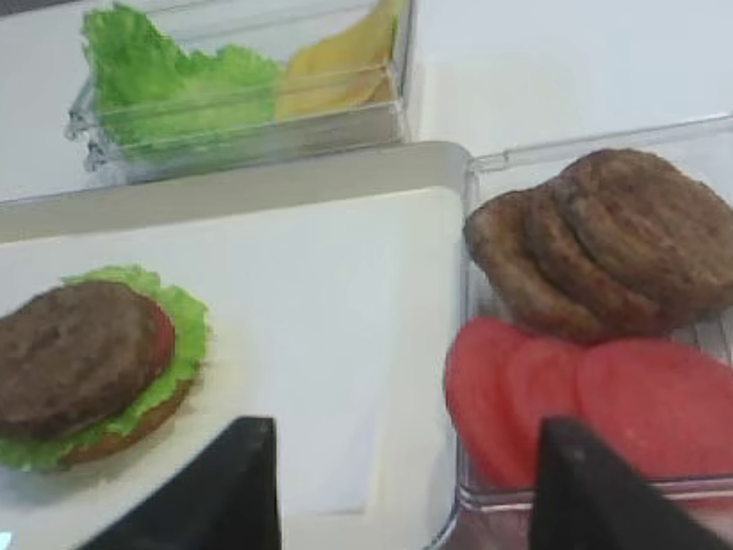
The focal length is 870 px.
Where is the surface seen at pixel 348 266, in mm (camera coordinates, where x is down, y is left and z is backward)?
(-4, 9, -464)

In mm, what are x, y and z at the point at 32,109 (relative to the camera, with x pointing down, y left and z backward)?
(-126, 254, -688)

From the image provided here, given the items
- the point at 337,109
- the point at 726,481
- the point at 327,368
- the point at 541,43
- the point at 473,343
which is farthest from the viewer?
the point at 541,43

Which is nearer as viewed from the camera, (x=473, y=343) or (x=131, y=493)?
(x=473, y=343)

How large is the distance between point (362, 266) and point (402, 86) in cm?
10.9

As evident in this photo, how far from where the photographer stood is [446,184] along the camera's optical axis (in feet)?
1.600

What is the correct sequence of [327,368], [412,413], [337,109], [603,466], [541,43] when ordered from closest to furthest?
[603,466] → [412,413] → [327,368] → [337,109] → [541,43]

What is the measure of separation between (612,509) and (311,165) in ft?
1.391

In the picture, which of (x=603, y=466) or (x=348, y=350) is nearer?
(x=603, y=466)

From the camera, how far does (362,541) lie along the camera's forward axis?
0.342 m

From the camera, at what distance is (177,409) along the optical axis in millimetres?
421

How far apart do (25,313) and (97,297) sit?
37 millimetres

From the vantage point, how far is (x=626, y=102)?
503 millimetres

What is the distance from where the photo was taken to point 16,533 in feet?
1.291

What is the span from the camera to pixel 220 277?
485mm

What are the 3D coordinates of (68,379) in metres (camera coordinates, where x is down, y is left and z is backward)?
(0.046, 0.130, -0.389)

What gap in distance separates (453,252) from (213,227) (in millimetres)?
154

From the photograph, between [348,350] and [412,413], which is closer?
[412,413]

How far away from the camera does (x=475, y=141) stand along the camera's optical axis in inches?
20.23

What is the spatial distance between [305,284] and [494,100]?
0.176m

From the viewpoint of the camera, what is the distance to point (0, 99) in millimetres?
715

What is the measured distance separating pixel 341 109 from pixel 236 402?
175 mm

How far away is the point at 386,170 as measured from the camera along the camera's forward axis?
0.494m
